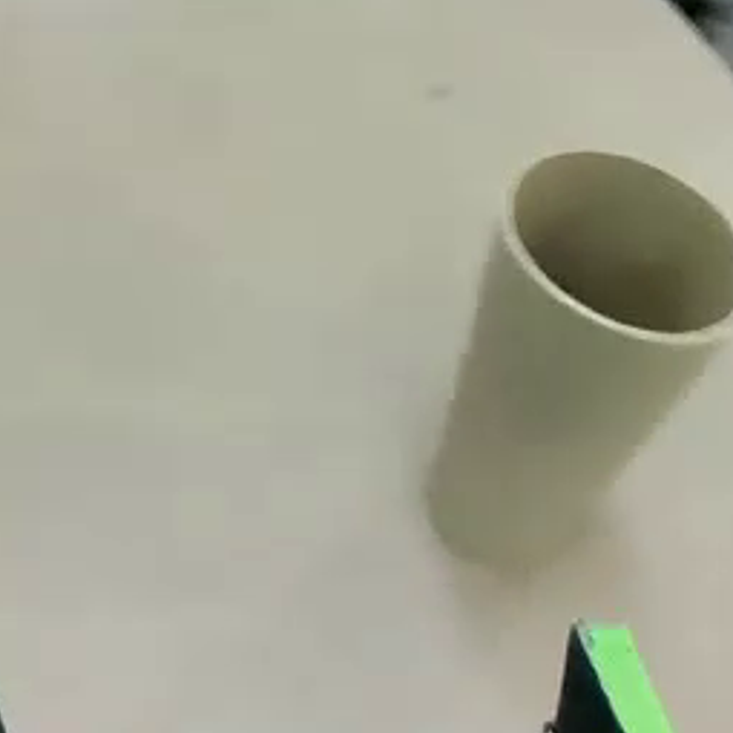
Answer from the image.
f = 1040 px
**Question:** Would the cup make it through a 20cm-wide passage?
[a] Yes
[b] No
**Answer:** a

